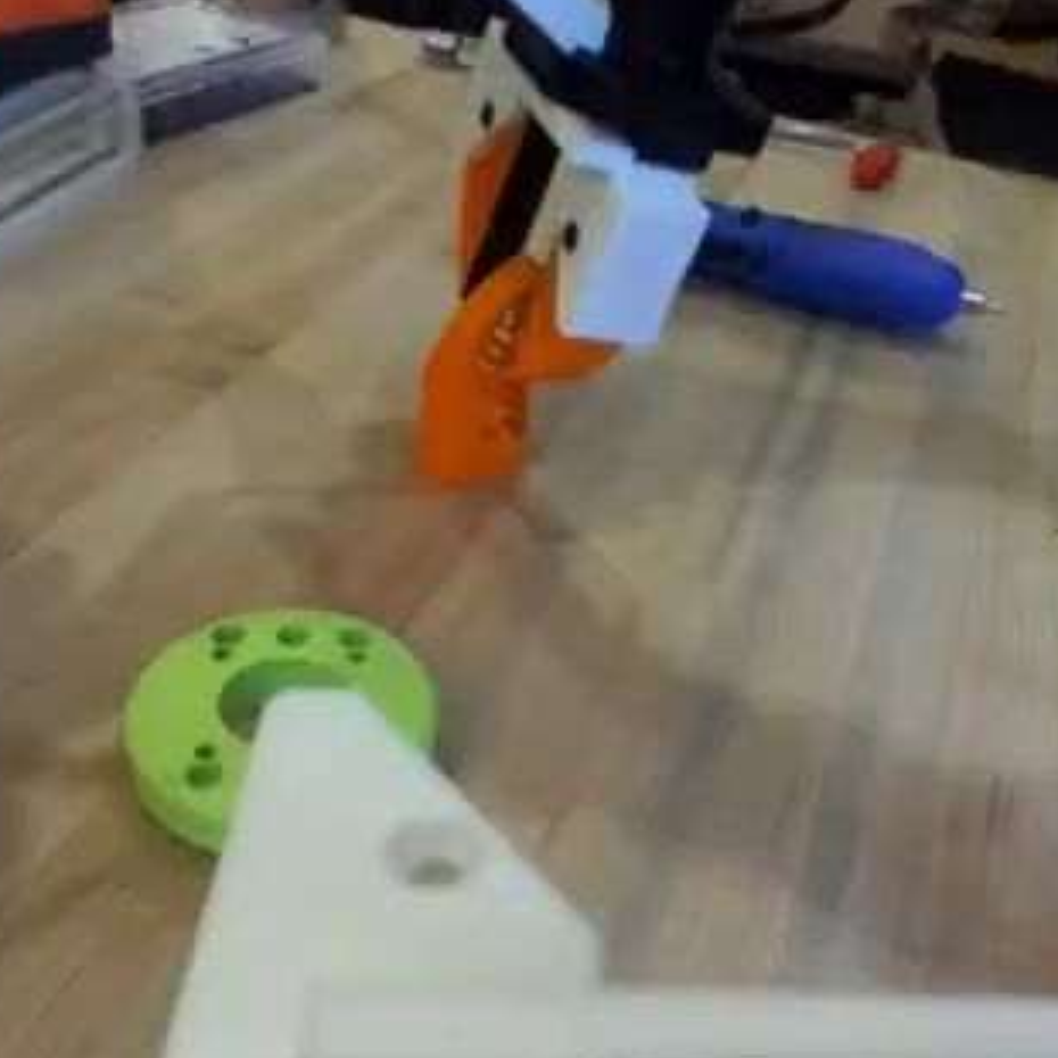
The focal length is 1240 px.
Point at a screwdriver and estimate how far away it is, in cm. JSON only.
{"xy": [834, 271], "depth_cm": 64.0}
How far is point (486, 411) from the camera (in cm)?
48.1
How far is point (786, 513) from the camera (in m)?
0.511
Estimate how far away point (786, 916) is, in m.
0.349
